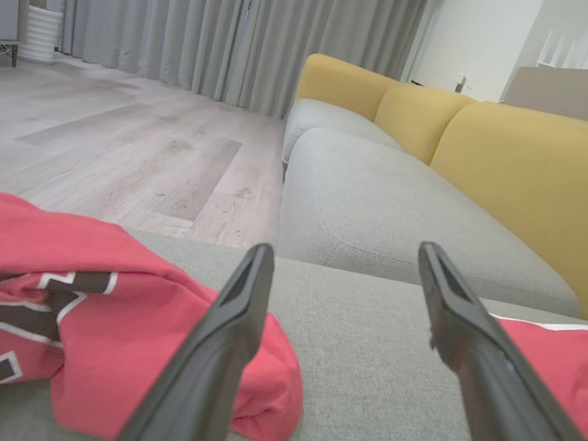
Which of the spot at pixel (540,92) and the spot at pixel (238,317) is at the greater distance from the camera? -> The spot at pixel (540,92)
Which of the spot at pixel (255,189) and the spot at pixel (468,366) is at the greater distance from the camera? -> The spot at pixel (255,189)
Which of the spot at pixel (157,211) and the spot at pixel (64,43) is at the greater distance from the camera? -> The spot at pixel (64,43)
how far is the spot at pixel (238,317) from the spot at pixel (468,366) in real life
Round it. -> 5 cm
Say the depth of the spot at pixel (284,5). Round it. -> 320 cm
